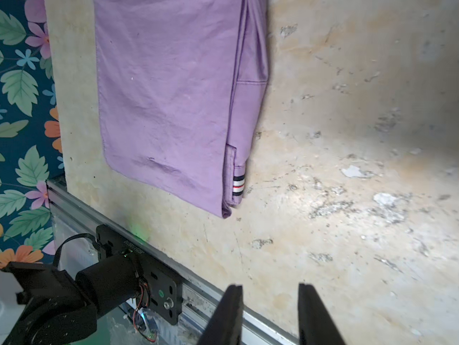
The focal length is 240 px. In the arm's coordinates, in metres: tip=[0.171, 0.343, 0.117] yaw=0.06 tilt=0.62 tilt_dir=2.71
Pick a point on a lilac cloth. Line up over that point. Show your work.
Lilac cloth: at (180, 8)
Spot straight below the gripper: (334, 209)
Error right in the picture: about -0.147 m
Error up in the picture: about 0.157 m
Picture right, in the arm's axes = (cos(yaw), sin(yaw)) = (cos(0.06), sin(0.06)) = (0.998, 0.060)
Picture up, in the arm's axes = (-sin(yaw), cos(yaw)) = (-0.060, 0.998)
Move = error right * picture right + error up * picture up = -0.147 * (0.998, 0.060) + 0.157 * (-0.060, 0.998) = (-0.156, 0.148) m
Target = tip + move = (0.171, 0.343) + (-0.156, 0.148) = (0.015, 0.491) m
Length of the move = sqrt((-0.156)^2 + 0.148^2) = 0.215 m
Lined up to begin with (within 0.02 m)? 0.215 >= 0.02, so no
